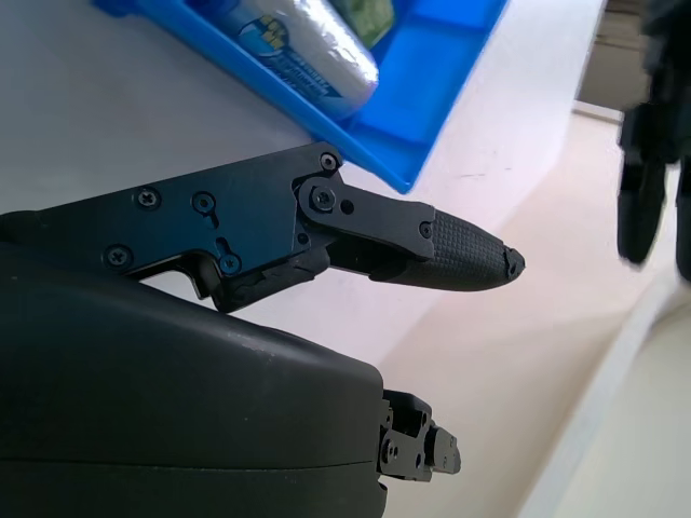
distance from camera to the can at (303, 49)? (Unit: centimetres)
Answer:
21.8
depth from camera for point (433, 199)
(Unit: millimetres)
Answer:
507
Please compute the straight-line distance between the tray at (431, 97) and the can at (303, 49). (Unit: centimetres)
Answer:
13.4
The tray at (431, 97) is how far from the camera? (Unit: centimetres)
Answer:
32.1
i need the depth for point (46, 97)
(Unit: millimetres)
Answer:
189
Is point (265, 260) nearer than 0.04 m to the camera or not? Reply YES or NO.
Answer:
NO
